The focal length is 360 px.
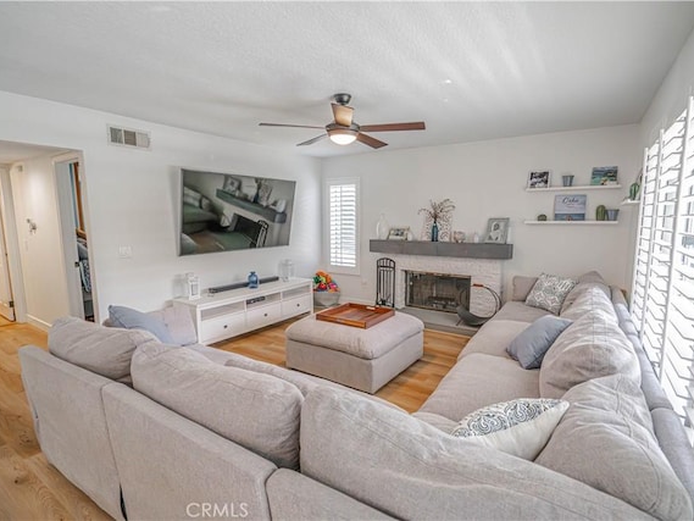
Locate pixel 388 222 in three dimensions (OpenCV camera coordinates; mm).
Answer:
(647, -586, 5519)

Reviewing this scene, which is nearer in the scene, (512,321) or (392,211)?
(512,321)

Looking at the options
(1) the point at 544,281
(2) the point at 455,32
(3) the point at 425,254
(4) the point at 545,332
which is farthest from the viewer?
(3) the point at 425,254

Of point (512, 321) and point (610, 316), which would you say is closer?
point (610, 316)

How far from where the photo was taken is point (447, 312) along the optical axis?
5.16m

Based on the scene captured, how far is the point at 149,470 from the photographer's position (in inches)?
54.6

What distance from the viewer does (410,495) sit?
87cm

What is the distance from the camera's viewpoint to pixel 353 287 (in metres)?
5.99

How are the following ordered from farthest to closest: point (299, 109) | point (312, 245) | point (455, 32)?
point (312, 245), point (299, 109), point (455, 32)

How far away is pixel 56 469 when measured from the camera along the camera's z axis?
2154mm

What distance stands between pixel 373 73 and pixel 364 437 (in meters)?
2.32

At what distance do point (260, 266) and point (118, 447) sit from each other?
3819 millimetres

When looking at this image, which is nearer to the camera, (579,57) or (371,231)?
(579,57)

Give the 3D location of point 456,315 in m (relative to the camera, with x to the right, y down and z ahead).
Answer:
(1.56, 0.77, 5.02)

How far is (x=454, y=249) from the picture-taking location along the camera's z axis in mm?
4708

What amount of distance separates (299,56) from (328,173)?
3.83m

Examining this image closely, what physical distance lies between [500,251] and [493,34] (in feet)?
9.63

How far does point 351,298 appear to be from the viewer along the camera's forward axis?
237 inches

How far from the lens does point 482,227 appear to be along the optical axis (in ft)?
15.5

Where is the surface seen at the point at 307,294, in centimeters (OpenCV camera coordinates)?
(-57, 50, 530)

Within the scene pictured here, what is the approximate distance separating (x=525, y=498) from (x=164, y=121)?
4281 millimetres

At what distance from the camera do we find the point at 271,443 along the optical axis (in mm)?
1156

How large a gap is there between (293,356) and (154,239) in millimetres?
2050
